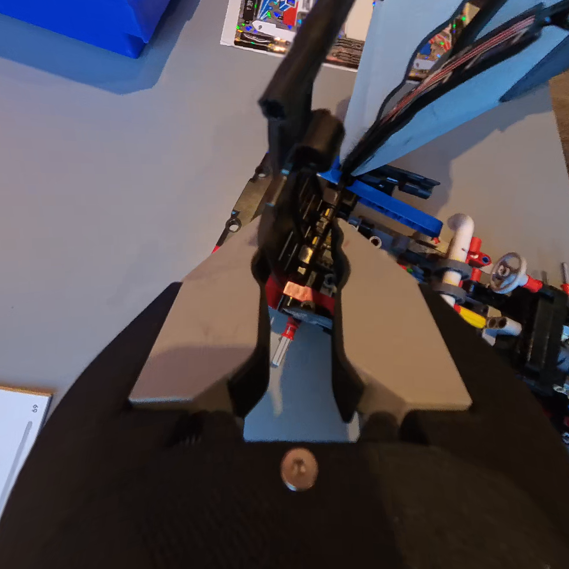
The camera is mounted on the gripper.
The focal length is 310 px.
Find the depth of the spot at pixel x=134, y=105. Use mm. Number only. -> 204
Which is closer to where the photo was taken from, the spot at pixel x=300, y=562 or the spot at pixel x=518, y=49? -> spot at pixel x=300, y=562
How long would a straight line from the spot at pixel x=134, y=105 to the spot at pixel x=235, y=365 be? Use mm. Number only. -> 210
